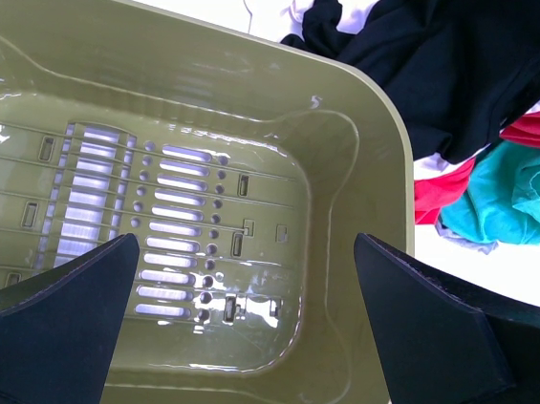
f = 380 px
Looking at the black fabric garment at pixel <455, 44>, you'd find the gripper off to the left in this shot.
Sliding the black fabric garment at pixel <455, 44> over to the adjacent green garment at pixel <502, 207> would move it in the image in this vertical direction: down.
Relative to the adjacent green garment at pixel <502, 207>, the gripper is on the left.
